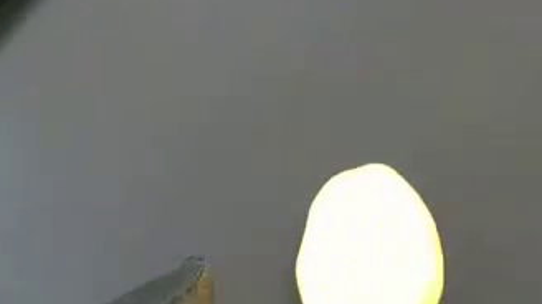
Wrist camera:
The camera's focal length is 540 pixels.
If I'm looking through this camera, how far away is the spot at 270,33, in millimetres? Close to 263 millimetres.
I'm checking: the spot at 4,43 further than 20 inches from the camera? No.
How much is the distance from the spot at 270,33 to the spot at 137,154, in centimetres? Around 8.5 centimetres, point to point.
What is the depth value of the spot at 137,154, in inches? About 9.3 inches.
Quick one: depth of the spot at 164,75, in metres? About 0.256 metres from the camera.
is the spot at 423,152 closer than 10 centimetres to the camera No.
